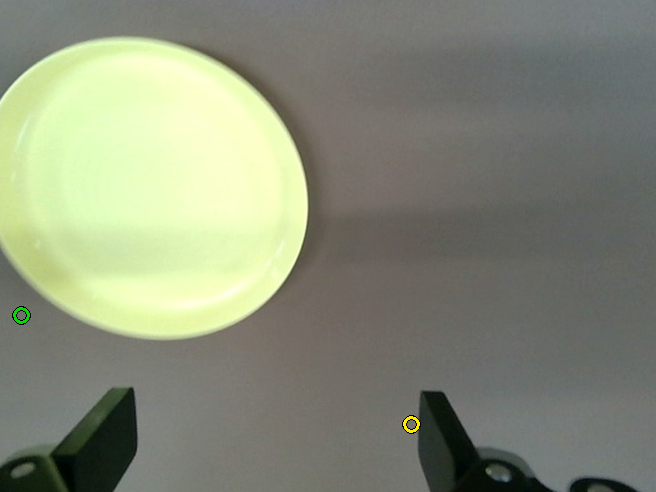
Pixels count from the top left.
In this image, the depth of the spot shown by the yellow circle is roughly 38 centimetres.
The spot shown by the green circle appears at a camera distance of 32 centimetres.
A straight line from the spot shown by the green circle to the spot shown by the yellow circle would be 30 centimetres long.
